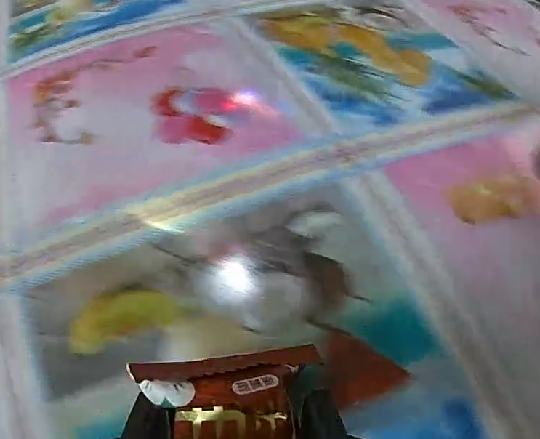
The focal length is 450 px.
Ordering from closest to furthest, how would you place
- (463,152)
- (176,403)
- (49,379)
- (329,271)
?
(176,403) < (49,379) < (329,271) < (463,152)

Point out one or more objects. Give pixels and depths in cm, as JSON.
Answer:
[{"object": "patterned tablecloth", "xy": [109, 139], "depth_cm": 18.7}]

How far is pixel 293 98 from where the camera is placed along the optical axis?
0.21m

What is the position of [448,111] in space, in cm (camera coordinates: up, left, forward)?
(5.7, -9.1, 21.2)

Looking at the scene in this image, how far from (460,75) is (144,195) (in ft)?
0.62

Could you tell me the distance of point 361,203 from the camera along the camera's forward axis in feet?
0.56

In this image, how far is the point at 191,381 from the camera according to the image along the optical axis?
99 millimetres

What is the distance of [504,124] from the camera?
8.33 inches

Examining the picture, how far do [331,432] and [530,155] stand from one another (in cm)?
18.2

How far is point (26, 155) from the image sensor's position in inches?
7.13

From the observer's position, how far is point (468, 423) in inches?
4.73

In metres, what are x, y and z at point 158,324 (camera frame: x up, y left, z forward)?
(-0.033, 0.035, 0.135)

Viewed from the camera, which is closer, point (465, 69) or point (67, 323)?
point (67, 323)

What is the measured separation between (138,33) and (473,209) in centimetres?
20.7

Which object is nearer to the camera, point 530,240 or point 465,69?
point 530,240

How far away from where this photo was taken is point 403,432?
11.8 centimetres

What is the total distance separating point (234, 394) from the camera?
98 mm

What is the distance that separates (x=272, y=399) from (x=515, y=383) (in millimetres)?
89
